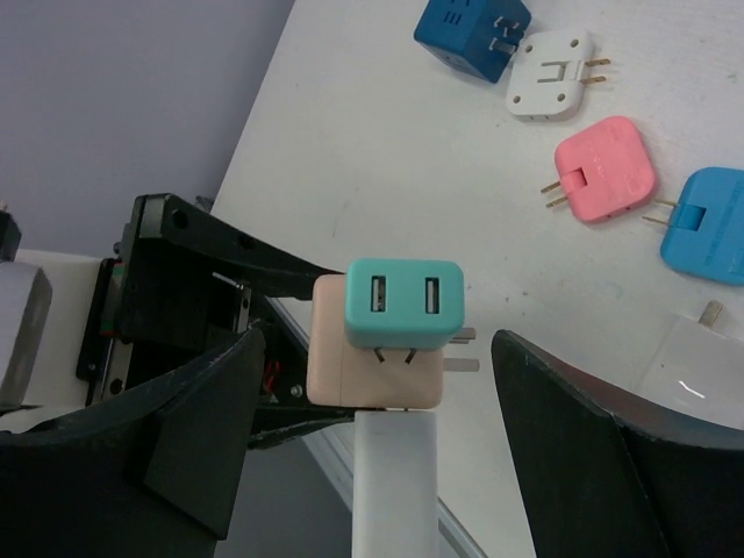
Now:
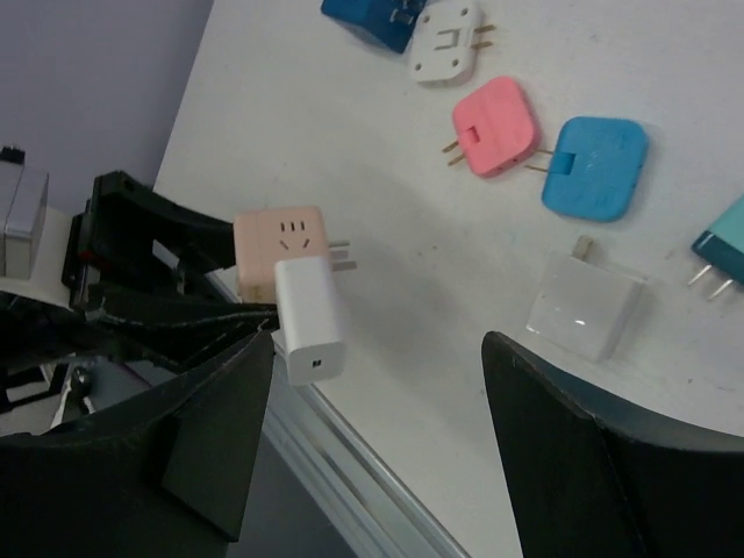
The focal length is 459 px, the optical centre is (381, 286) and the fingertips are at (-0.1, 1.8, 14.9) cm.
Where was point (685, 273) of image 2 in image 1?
out of view
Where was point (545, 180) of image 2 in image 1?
[665, 234]
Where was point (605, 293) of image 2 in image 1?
[736, 366]
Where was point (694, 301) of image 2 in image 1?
out of view
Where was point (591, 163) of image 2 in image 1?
[724, 220]
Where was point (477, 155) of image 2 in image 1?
[583, 199]
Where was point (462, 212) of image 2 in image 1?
[559, 258]
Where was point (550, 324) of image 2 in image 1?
[670, 397]
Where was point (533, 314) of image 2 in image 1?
[647, 382]
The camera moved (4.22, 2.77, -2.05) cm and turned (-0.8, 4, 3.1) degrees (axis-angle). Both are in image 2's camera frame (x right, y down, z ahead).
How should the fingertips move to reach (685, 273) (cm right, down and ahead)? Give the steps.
Same point in image 1: out of view, so can't triangulate
Depth ≈ 27.5 cm
Right of the camera ≈ 18.5 cm
Down from the camera ≈ -0.8 cm
Offset = (right, down, depth) - fingertips = (18.5, -0.8, 27.5) - (-0.1, 1.8, 14.9) = (18.6, -2.6, 12.6) cm
If I closed now, would that point be between the fingertips? no
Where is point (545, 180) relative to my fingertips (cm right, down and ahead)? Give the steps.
Same point in image 1: (665, 234)
Lens distortion: small
Without the rotation = (665, 234) rotated by (0.8, -4, -3.1) degrees = (620, 216)
Shift in x = 620 - 545 = 75 px
Pixels from centre = 620 - 381 = 239 px
Depth = (focal length × move right - pixels from centre × move ahead) / shift = (459 × 4.22 - 239 × (-2.05)) / 75 = (1936.98 - (-489.95)) / 75 = 2426.93 / 75 = 32.4 cm
Right of the camera = (x - centre x) × depth / focal length = (545 - 381) × 32.4 / 459 = 11.6 cm
Down from the camera = (y - centre y) × depth / focal length = (180 - 286) × 32.4 / 459 = -7.5 cm
Offset = (right, down, depth) - fingertips = (11.6, -7.5, 32.4) - (-0.1, 1.8, 14.9) = (11.7, -9.3, 17.5) cm
If I closed now, would that point be between the fingertips? no
